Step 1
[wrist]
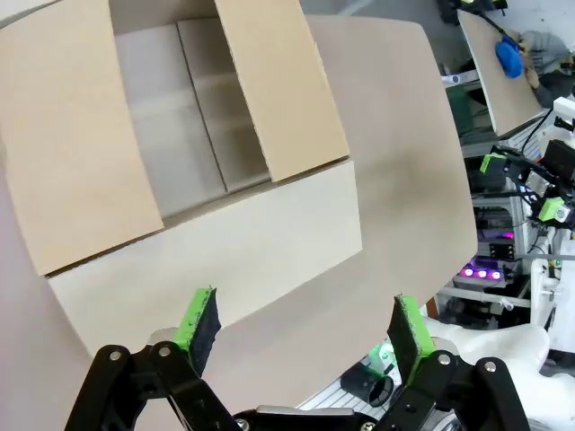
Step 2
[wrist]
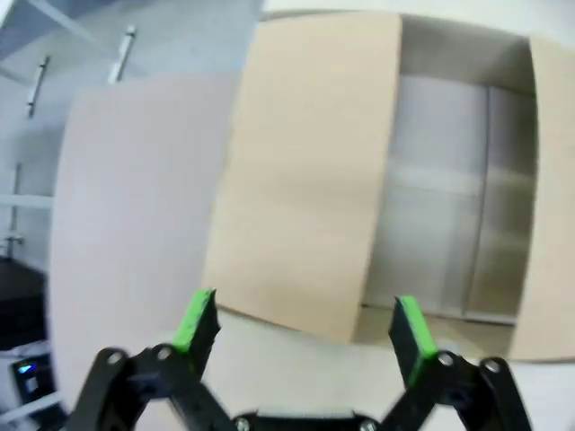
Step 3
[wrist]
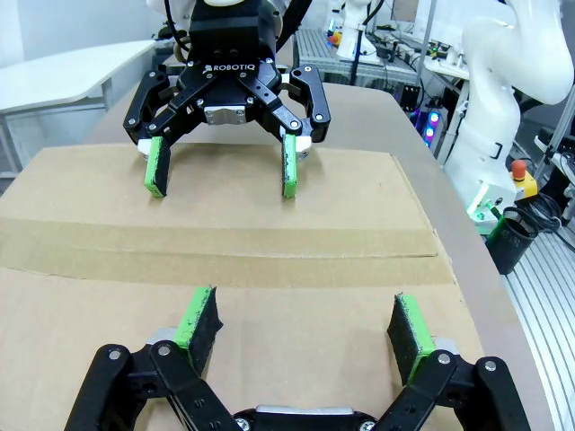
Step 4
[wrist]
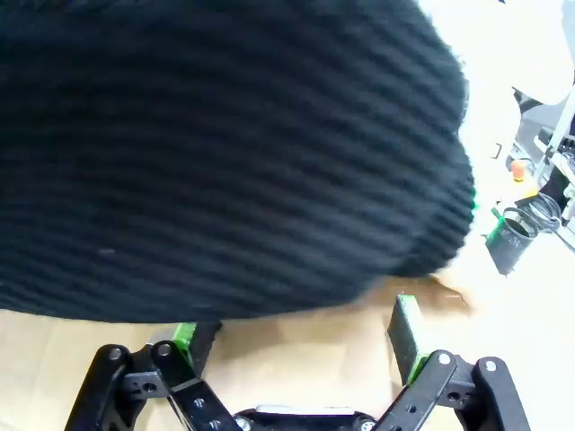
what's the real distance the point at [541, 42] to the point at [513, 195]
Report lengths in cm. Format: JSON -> {"value_cm": 33.4}
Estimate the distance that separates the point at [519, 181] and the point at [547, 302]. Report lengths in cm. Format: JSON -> {"value_cm": 30.5}
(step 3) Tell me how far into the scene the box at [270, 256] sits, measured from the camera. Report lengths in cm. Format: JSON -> {"value_cm": 18.0}
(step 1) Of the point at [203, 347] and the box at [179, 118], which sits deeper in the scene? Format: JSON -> {"value": "box at [179, 118]"}
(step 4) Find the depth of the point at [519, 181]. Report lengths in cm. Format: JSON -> {"value_cm": 61.9}
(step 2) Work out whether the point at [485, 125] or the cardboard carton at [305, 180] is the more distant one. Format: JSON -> {"value": "point at [485, 125]"}
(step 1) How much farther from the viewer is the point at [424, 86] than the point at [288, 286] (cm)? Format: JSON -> {"value_cm": 28.0}
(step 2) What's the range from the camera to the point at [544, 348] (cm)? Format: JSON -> {"value_cm": 15.5}
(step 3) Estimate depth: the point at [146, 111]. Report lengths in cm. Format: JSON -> {"value_cm": 21.9}
